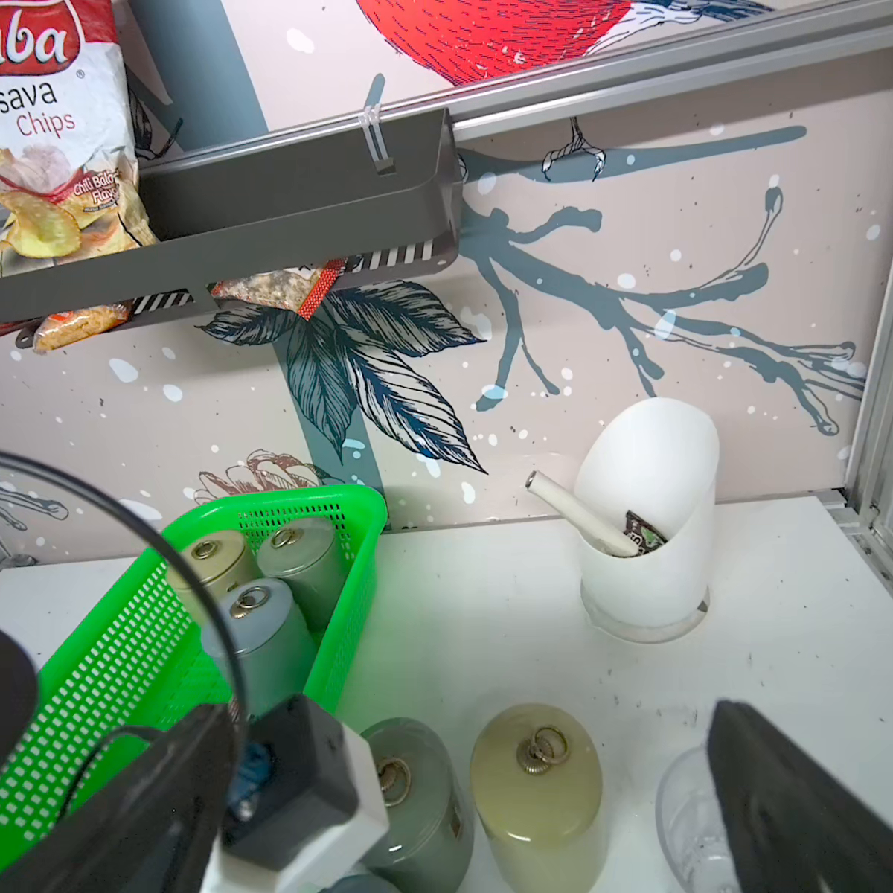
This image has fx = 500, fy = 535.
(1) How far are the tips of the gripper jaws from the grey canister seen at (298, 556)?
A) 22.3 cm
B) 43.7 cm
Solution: B) 43.7 cm
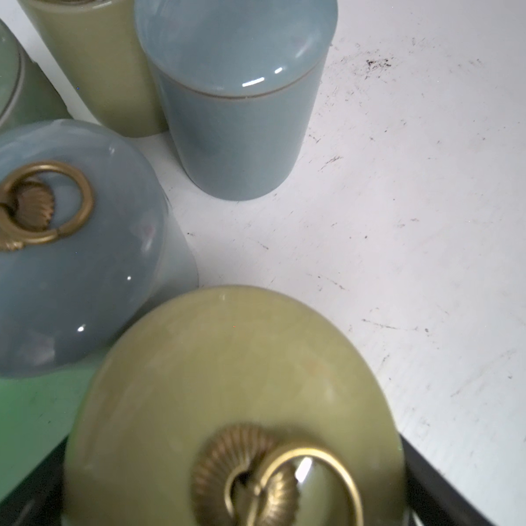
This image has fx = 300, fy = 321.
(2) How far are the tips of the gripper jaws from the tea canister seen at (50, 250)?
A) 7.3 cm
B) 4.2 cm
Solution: A) 7.3 cm
